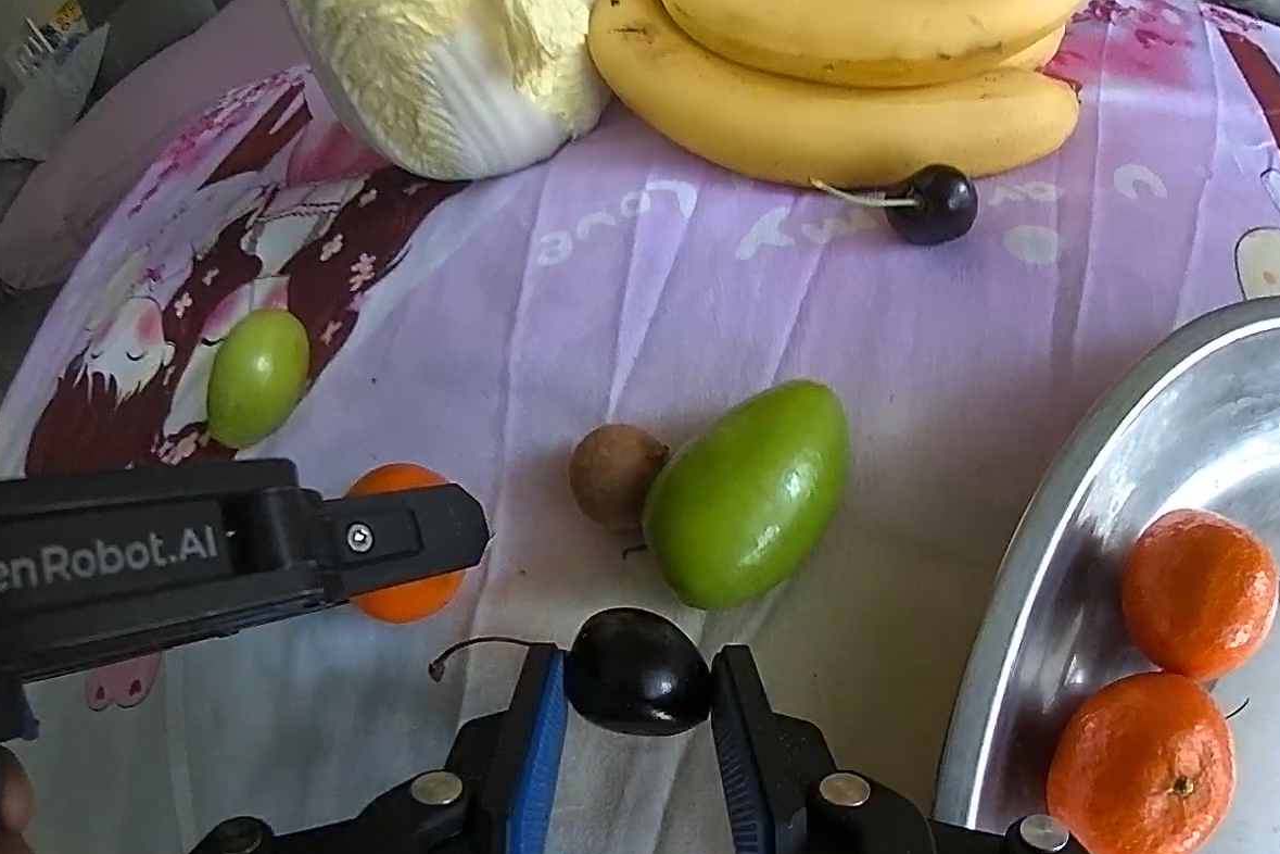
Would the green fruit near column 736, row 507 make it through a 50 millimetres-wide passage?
Yep

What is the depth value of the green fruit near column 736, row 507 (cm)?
12.8 centimetres.

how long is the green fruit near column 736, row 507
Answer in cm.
About 5.0 centimetres, I think.

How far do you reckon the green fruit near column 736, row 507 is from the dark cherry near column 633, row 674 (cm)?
That's roughly 3.8 centimetres.

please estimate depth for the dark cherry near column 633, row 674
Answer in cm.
It's 11.3 centimetres away.

